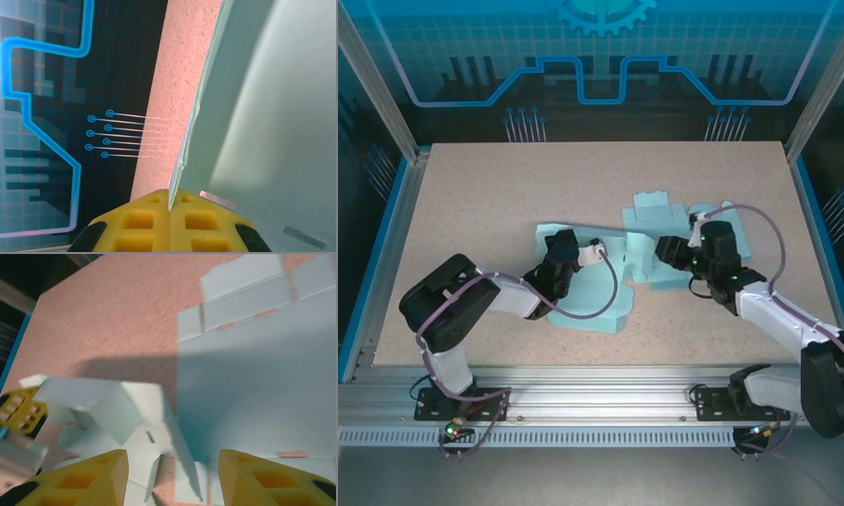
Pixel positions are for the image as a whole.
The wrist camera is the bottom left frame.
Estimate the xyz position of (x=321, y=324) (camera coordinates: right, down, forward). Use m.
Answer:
(0.142, -0.051, 0.191)

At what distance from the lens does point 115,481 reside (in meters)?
0.076

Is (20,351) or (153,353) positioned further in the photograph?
(20,351)

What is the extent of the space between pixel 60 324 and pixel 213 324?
0.429 meters

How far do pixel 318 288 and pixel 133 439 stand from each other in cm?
25.0

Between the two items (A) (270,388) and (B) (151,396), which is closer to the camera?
(B) (151,396)

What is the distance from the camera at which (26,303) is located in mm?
738

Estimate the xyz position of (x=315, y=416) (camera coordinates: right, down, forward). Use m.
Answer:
(0.121, 0.030, 0.169)

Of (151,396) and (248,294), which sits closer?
(151,396)

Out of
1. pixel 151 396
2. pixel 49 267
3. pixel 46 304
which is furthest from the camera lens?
pixel 46 304

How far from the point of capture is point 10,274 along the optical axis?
64.6 centimetres

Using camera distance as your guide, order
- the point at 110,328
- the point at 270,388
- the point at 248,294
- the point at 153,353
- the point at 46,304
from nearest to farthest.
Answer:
the point at 270,388 → the point at 248,294 → the point at 153,353 → the point at 110,328 → the point at 46,304

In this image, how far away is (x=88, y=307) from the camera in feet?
1.553

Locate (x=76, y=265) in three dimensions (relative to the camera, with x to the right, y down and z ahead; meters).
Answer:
(-0.250, -0.314, 0.575)

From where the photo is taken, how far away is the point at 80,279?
21.99 inches

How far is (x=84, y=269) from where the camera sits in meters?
0.565

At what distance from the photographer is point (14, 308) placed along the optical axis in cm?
72.9

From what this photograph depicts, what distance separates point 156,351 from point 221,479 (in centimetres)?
23.2

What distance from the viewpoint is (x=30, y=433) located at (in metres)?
0.227

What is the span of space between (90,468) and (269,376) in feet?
0.600

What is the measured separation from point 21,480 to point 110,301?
35.8 centimetres

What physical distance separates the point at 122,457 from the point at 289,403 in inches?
6.32

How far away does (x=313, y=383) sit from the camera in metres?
0.178
